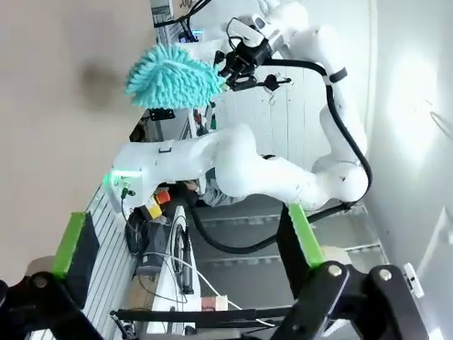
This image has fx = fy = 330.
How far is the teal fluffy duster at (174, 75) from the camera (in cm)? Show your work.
Physical size: about 10.9 cm
Edges: (174, 45), (174, 108)
Apparent size = 108 - 45 = 63 px
Distance from the camera = focal length * physical size / apparent size = 330 * 10.9 / 63 = 57.1 cm
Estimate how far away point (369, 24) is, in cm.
333.0
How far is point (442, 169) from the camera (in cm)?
232.8
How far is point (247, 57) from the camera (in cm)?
77.0
